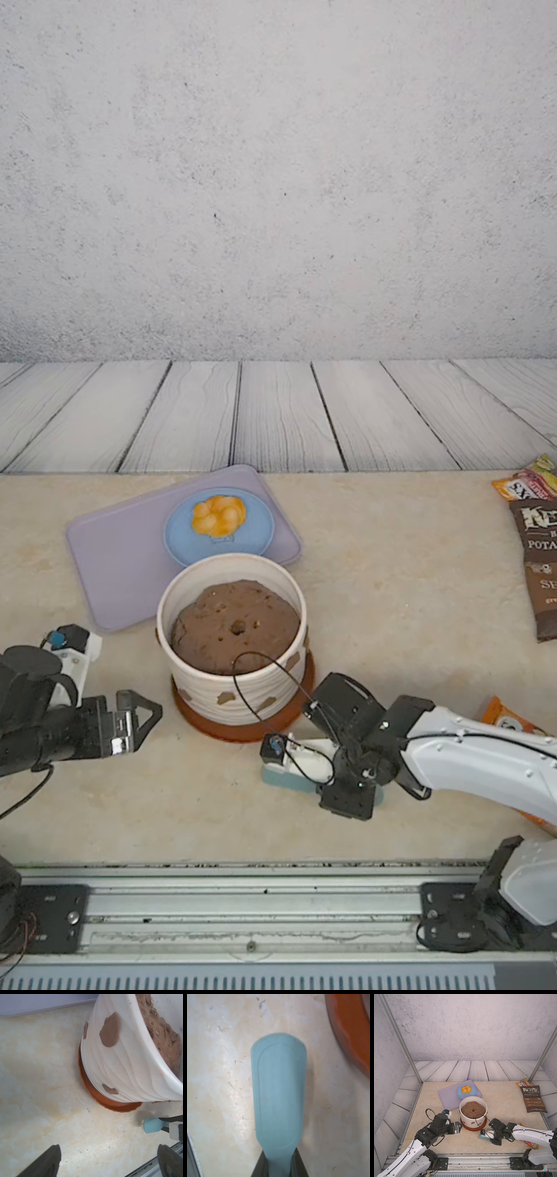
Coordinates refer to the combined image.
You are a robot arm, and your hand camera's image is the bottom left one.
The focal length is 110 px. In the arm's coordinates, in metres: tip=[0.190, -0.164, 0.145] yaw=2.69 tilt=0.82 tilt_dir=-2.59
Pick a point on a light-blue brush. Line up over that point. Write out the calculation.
Light-blue brush: at (151, 1125)
Spot straight below the gripper: (70, 1125)
Offset right in the picture ≈ 0.208 m
Offset up in the picture ≈ -0.011 m
Picture right, in the arm's axes = (cos(yaw), sin(yaw)) = (cos(2.69), sin(2.69)) = (-0.900, 0.436)
Picture up, in the arm's axes = (-sin(yaw), cos(yaw)) = (-0.436, -0.900)
Move = offset right × picture right + offset up × picture up = 0.208 × (-0.900, 0.436) + (-0.011) × (-0.436, -0.900) = (-0.182, 0.101) m
Goal = tip + move = (0.190, -0.164) + (-0.182, 0.101) = (0.008, -0.063) m
Length of the move = √((-0.182)² + 0.101²) = 0.208 m
Lined up before moving (within 0.02 m)? 0.208 ≥ 0.02, so no
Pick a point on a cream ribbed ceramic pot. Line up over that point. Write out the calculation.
Cream ribbed ceramic pot: at (122, 1061)
Spot straight below the gripper: (70, 1125)
Offset right in the picture ≈ 0.021 m
Offset up in the picture ≈ 0.079 m
Picture right, in the arm's axes = (cos(yaw), sin(yaw)) = (cos(2.69), sin(2.69)) = (-0.900, 0.436)
Picture up, in the arm's axes = (-sin(yaw), cos(yaw)) = (-0.436, -0.900)
Move = offset right × picture right + offset up × picture up = 0.021 × (-0.900, 0.436) + 0.079 × (-0.436, -0.900) = (-0.053, -0.062) m
Goal = tip + move = (0.190, -0.164) + (-0.053, -0.062) = (0.137, -0.226) m
Length of the move = √((-0.053)² + (-0.062)²) = 0.082 m
Lined up before moving (within 0.02 m)? 0.082 ≥ 0.02, so no
